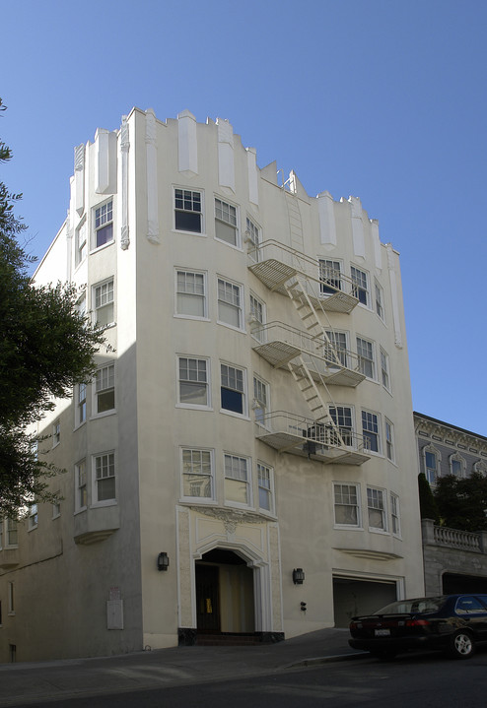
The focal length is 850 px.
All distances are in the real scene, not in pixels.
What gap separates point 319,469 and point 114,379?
8.13 metres

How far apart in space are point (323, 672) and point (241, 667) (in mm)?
2237

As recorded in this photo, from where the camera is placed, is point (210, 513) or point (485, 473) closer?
point (210, 513)

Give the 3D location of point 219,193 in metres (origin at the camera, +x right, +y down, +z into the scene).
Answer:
(-0.80, -5.29, 28.11)

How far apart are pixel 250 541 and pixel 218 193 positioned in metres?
11.2

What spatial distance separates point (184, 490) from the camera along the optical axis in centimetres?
2445

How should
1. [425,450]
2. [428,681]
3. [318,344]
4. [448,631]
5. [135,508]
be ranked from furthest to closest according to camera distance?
1. [425,450]
2. [318,344]
3. [135,508]
4. [448,631]
5. [428,681]

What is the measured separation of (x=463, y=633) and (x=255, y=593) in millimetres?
10314

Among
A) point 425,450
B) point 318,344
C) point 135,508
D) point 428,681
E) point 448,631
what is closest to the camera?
point 428,681

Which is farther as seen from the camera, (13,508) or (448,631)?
(13,508)

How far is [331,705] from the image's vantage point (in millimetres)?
12023

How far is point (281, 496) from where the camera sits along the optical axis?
90.5 feet

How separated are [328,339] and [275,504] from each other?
6.19m

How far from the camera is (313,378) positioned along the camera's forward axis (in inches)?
1179

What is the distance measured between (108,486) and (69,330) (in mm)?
7981

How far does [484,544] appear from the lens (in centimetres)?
3656

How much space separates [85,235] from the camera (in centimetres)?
2866

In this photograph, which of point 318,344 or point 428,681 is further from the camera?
point 318,344

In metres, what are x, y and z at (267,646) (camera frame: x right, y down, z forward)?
(0.67, 8.13, 23.70)

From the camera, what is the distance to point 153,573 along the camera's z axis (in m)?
23.1

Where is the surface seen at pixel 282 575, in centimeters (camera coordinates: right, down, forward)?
(122, 696, 2678)

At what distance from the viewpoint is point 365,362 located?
106 feet

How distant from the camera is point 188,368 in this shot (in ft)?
84.3
